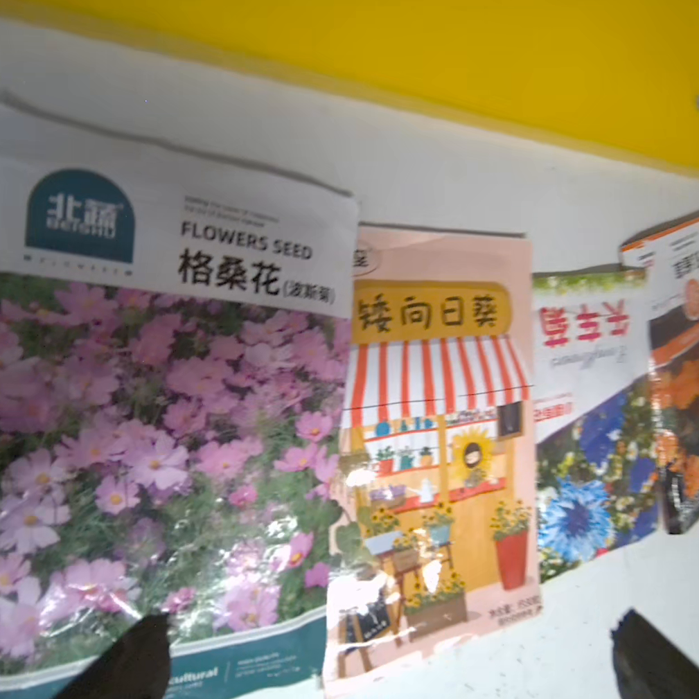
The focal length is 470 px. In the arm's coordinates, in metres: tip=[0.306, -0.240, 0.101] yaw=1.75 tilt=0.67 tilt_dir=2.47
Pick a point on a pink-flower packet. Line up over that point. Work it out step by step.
Pink-flower packet: at (139, 429)
Spot straight below the gripper: (274, 512)
Offset right in the picture ≈ -0.041 m
Offset up in the picture ≈ 0.031 m
Picture right, in the arm's axes = (cos(yaw), sin(yaw)) = (cos(1.75), sin(1.75)) = (-0.178, 0.984)
Picture up, in the arm's axes = (-sin(yaw), cos(yaw)) = (-0.984, -0.178)
Move = offset right × picture right + offset up × picture up = -0.041 × (-0.178, 0.984) + 0.031 × (-0.984, -0.178) = (-0.023, -0.046) m
New position = tip + move = (0.306, -0.240) + (-0.023, -0.046) = (0.283, -0.286) m
Length of the move = √((-0.023)² + (-0.046)²) = 0.051 m
Lined up before the move (within 0.02 m)? 0.051 ≥ 0.02, so no
